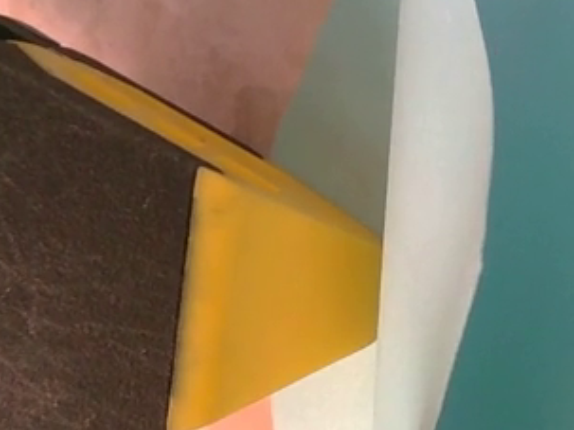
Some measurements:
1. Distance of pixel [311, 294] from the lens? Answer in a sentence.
By my estimate, pixel [311, 294] is 4 in from the camera.
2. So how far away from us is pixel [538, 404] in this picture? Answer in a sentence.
Pixel [538, 404] has a depth from the camera of 4 in.
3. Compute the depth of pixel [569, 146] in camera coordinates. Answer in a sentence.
The depth of pixel [569, 146] is 4 in.
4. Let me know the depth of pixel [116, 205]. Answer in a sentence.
The camera is separated from pixel [116, 205] by 4 in.
